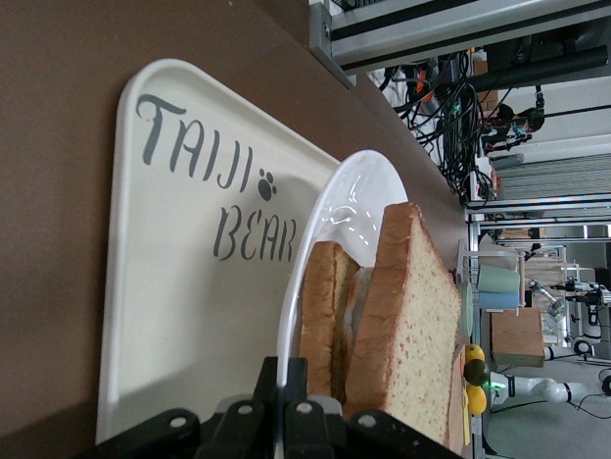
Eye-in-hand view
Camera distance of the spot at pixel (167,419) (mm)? roughly 108 millimeters
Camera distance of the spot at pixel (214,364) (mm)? roughly 192 millimeters
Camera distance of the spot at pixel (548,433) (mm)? roughly 2123 millimeters
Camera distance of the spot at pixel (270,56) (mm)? roughly 254 millimeters
